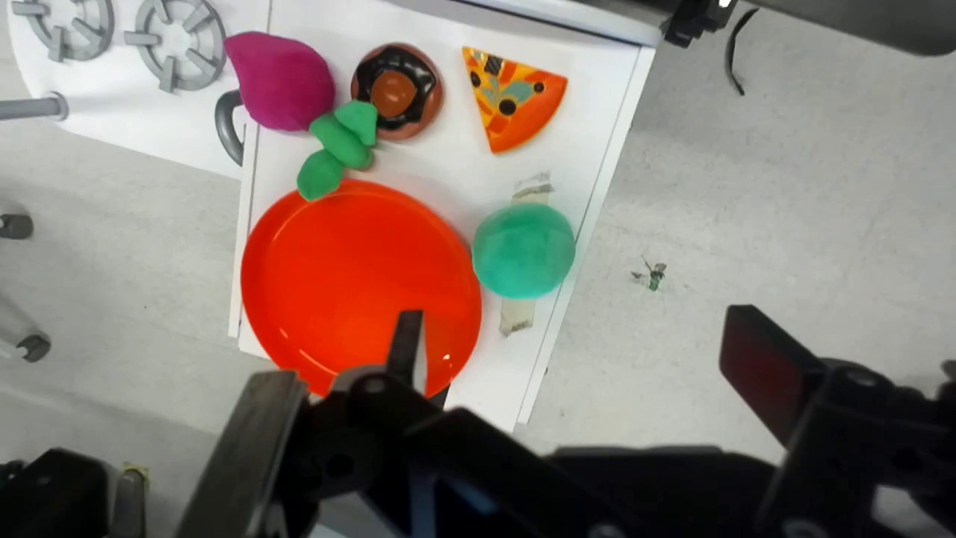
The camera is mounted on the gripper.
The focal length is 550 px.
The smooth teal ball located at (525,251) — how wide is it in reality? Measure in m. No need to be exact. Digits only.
0.07
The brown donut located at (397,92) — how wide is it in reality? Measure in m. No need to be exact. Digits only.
0.04
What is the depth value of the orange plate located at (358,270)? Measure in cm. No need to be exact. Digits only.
42
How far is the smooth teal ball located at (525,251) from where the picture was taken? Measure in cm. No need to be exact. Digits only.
33
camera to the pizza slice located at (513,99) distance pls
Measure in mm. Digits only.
344
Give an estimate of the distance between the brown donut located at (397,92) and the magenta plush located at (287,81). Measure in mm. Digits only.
67
